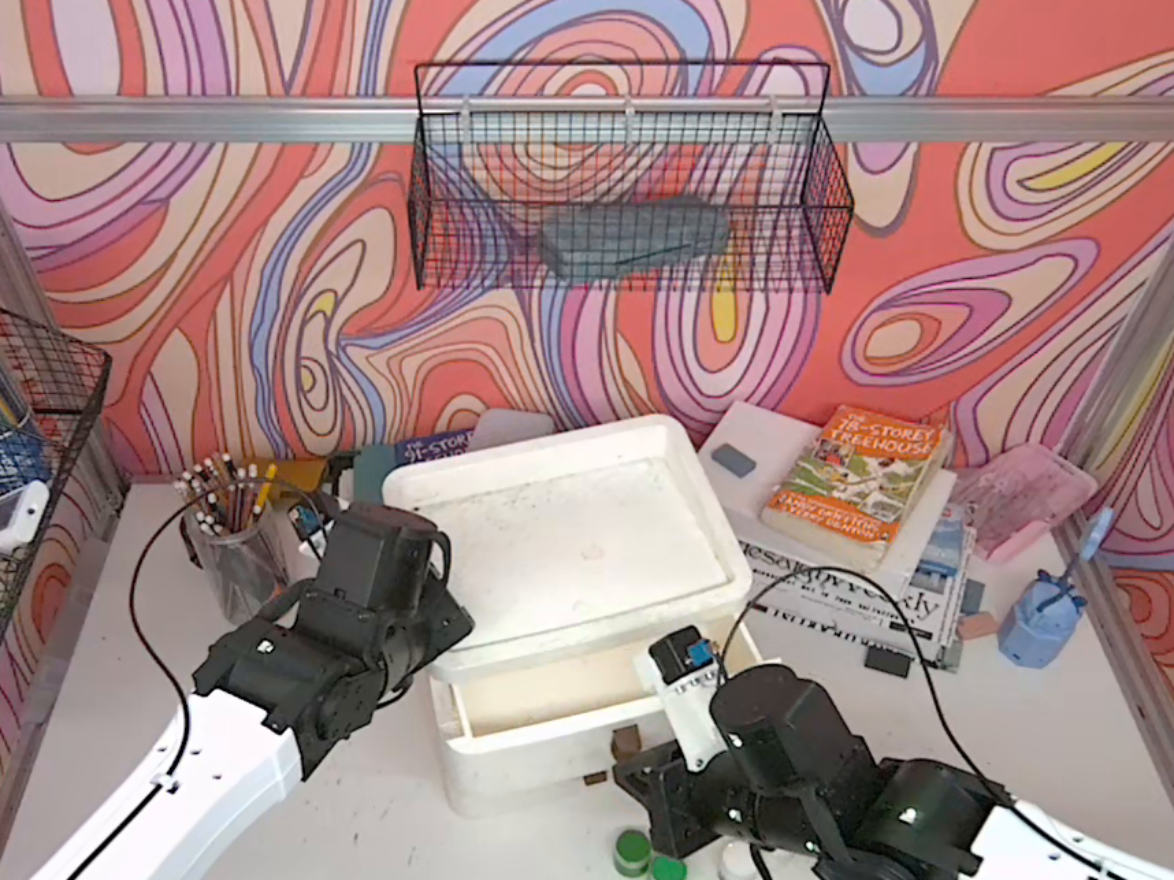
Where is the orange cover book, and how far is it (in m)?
(855, 483), 1.050 m
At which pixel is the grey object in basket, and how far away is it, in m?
(649, 229), 1.019 m
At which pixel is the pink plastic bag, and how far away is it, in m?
(1007, 498), 1.193 m
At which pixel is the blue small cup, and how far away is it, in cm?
(1039, 613), 100.2 cm
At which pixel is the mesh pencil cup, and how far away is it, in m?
(225, 498), 0.997 m
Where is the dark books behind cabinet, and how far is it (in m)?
(448, 441), 1.194 m
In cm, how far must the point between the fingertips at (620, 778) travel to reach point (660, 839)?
10.3
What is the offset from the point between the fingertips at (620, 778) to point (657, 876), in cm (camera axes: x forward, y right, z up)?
10.5, 4.0, -10.8
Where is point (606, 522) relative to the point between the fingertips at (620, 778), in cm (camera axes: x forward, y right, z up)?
10.2, -0.4, 20.3
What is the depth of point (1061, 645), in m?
1.041
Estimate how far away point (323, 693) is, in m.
0.539
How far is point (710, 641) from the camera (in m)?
0.673
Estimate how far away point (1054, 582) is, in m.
0.991
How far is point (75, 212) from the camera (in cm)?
98.7
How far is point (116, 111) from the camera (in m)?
0.908
